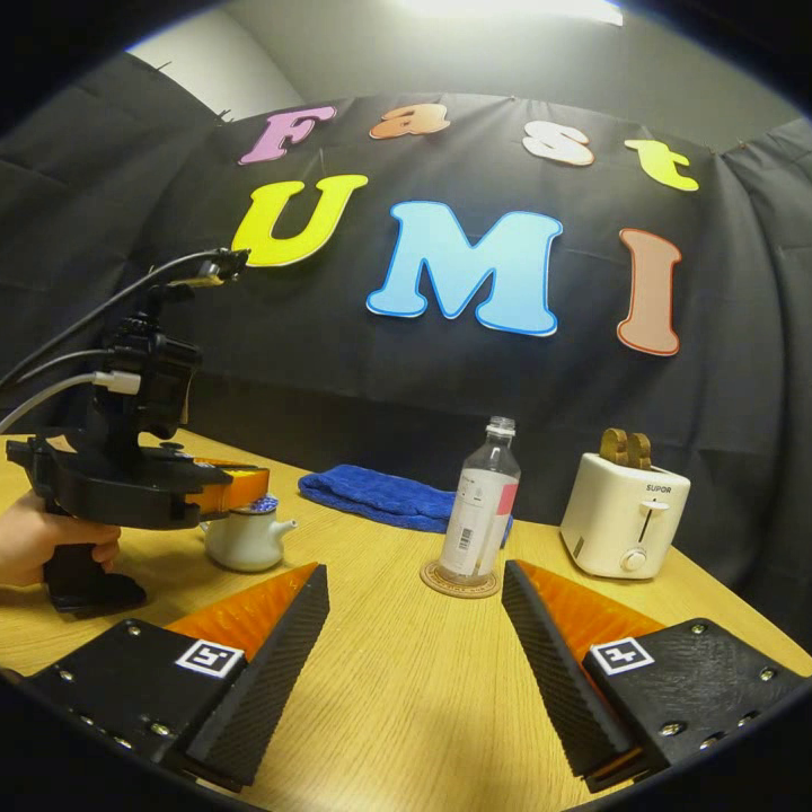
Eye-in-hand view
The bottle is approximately 5.4 centimeters in width.
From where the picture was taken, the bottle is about 31.4 centimeters away.
